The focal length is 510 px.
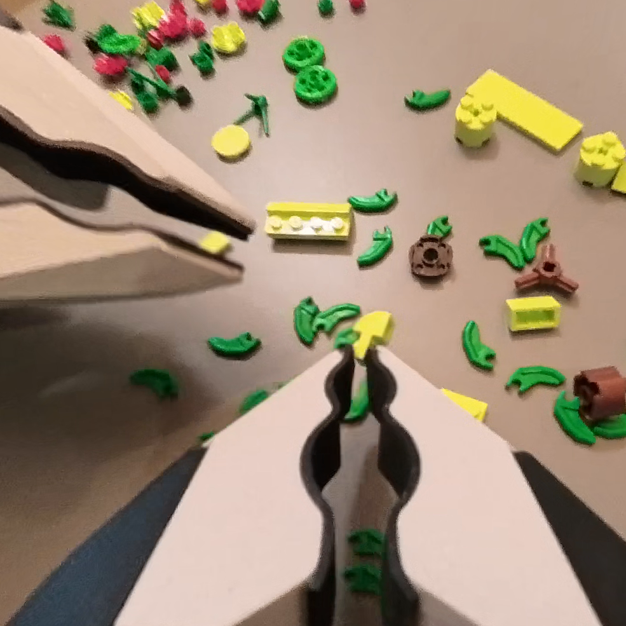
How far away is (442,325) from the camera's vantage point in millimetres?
181

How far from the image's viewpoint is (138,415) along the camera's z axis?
0.609ft

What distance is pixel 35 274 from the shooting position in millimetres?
127

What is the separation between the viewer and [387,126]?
9.14 inches

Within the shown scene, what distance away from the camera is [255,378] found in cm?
18.5

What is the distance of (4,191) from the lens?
24.3 centimetres

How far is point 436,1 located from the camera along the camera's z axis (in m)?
0.264
